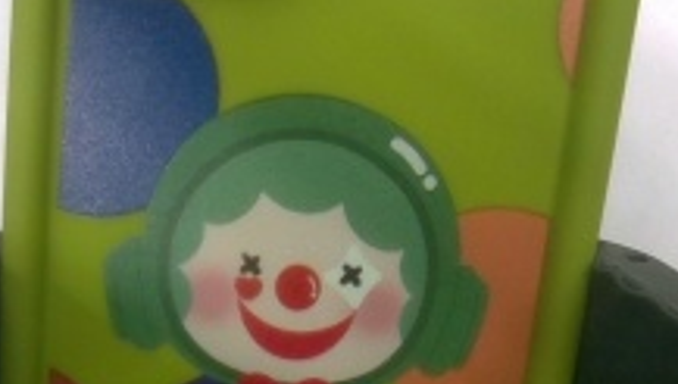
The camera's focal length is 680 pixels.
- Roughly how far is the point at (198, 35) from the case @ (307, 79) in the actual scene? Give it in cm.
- 1.3 cm
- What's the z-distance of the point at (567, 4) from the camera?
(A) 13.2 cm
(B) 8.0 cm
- B
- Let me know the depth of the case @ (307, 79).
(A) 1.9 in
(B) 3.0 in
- B
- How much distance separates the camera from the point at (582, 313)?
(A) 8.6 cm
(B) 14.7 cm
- A
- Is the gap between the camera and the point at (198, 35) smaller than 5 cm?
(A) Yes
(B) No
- B
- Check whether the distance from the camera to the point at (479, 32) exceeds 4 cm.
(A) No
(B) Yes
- B
